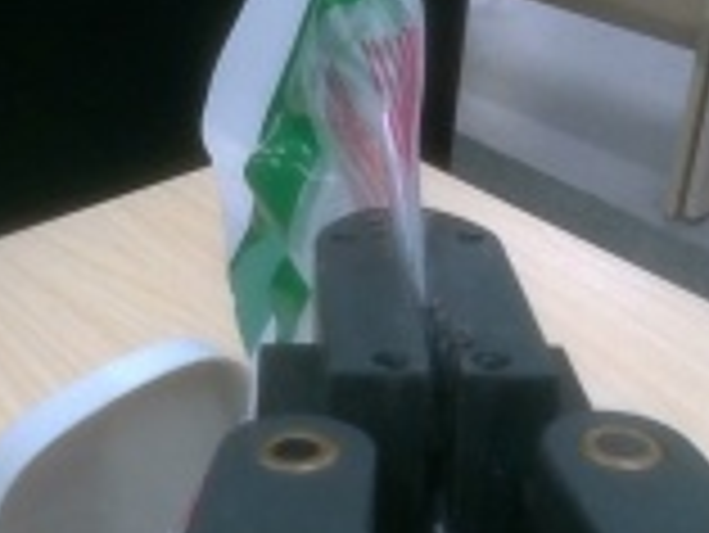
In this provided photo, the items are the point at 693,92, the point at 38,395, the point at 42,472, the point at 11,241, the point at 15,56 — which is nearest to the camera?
the point at 42,472

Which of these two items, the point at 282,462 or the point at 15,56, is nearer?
the point at 282,462

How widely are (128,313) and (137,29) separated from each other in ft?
2.399

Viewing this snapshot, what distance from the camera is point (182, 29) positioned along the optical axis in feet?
3.988

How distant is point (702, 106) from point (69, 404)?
184.2 cm

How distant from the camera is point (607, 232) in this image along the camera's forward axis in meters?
2.013

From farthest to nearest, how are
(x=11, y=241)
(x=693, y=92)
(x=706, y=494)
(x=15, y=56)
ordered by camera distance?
(x=693, y=92), (x=15, y=56), (x=11, y=241), (x=706, y=494)

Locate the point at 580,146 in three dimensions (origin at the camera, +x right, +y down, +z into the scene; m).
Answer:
(0.529, -0.284, 2.333)

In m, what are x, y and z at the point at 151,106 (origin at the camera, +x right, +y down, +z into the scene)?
(-0.258, -0.204, 1.229)

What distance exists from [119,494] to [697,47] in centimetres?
180.4

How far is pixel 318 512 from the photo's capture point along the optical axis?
0.064 meters

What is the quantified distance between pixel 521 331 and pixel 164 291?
1.559 feet

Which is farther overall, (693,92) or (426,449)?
(693,92)

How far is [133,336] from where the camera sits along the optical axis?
1.678ft

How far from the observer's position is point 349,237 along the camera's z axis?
0.111 metres

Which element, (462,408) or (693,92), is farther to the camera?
(693,92)

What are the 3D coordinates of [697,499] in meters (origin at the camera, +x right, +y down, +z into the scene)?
(0.022, 0.015, 0.066)

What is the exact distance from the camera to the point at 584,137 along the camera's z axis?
238.0 cm

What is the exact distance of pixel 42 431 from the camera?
192 mm

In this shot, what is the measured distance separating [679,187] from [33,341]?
5.565 ft

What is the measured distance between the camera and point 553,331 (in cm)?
52.8

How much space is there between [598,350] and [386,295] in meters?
0.443

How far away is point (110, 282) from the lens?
21.78 inches
